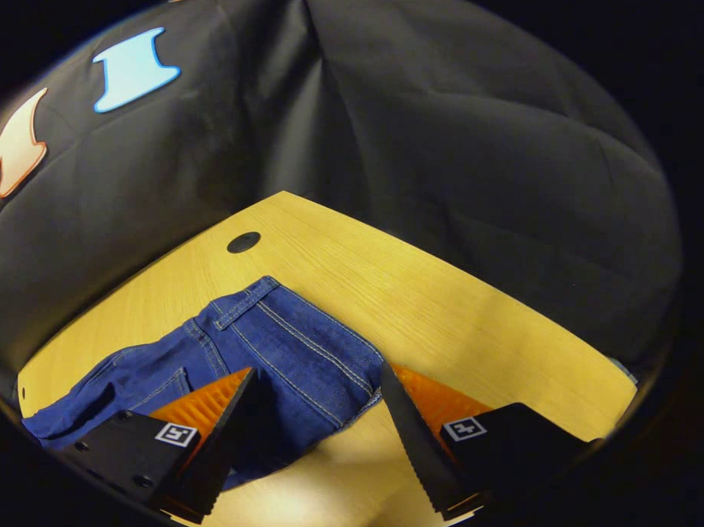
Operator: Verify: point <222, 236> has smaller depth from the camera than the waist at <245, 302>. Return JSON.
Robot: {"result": false}
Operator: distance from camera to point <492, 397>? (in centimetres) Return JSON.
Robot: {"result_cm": 11.8}
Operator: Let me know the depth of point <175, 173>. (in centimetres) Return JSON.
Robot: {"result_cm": 30.4}
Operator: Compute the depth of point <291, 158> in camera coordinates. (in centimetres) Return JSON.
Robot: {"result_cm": 46.5}
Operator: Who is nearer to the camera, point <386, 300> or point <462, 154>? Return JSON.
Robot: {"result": "point <386, 300>"}
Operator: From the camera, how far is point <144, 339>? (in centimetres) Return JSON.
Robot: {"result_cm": 18.7}
